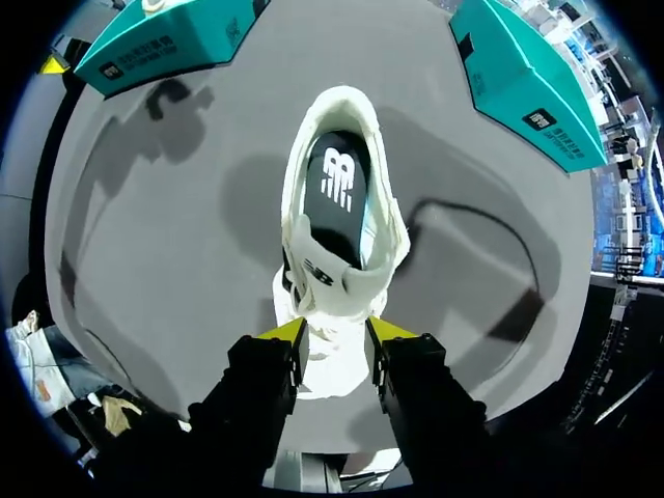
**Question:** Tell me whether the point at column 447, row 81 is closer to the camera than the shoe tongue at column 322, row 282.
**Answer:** no

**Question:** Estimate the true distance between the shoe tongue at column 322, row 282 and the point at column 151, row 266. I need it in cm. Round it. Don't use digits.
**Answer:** twenty-six centimetres

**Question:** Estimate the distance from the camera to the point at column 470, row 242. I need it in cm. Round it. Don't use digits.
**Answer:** twenty-six centimetres

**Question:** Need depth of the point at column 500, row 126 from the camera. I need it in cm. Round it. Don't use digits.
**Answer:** twenty-seven centimetres

